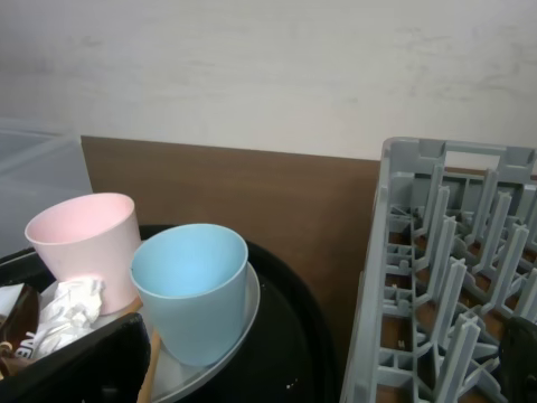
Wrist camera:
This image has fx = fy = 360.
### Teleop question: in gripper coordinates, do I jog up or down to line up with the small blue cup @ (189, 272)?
down

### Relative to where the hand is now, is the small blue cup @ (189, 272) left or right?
left

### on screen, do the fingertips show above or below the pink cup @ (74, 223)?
below

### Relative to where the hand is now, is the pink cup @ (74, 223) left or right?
left

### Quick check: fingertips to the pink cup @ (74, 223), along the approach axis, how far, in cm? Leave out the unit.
19.9

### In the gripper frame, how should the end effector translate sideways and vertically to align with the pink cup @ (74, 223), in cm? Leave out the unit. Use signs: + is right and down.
(-21.1, 7.5)

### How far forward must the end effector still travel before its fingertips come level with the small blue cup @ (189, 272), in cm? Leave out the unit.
15.9

